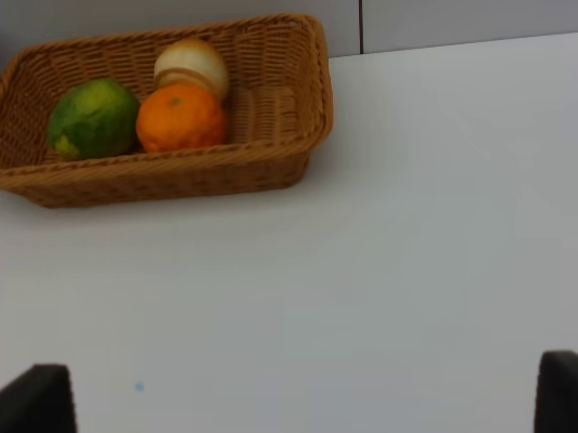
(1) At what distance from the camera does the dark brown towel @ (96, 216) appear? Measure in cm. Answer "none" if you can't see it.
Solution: none
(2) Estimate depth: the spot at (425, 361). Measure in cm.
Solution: 42.2 centimeters
